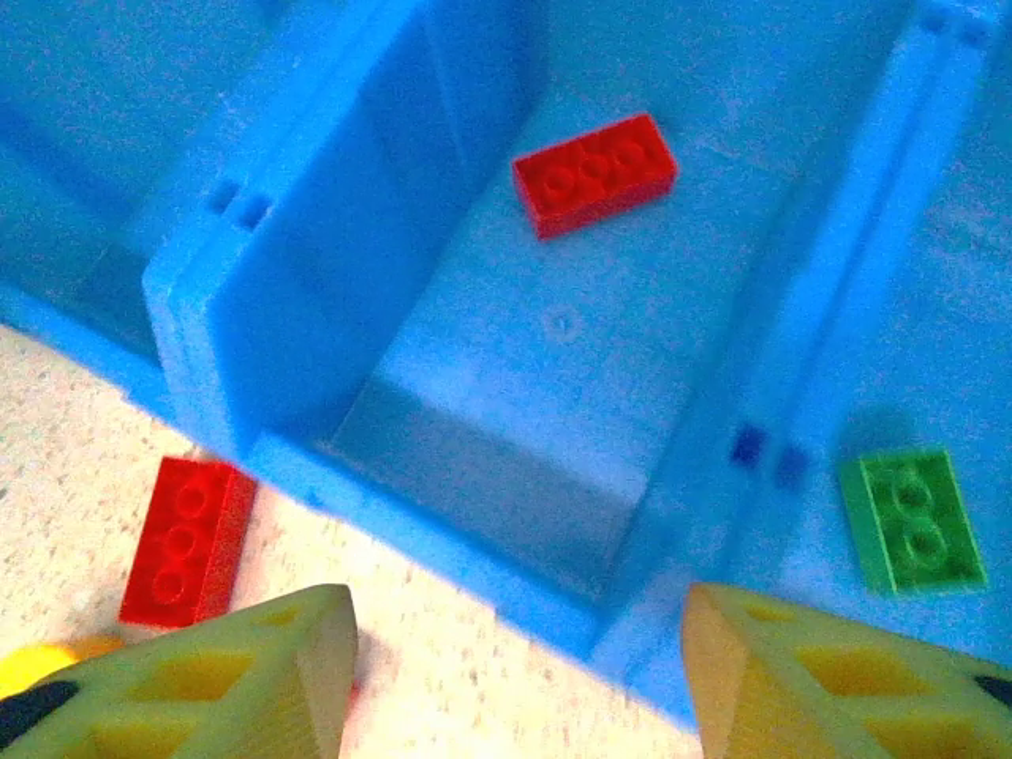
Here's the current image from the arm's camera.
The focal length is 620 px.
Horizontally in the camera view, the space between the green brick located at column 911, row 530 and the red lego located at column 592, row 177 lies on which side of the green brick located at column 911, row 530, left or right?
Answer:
left
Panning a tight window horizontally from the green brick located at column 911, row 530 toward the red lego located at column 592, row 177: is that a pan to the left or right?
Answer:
left
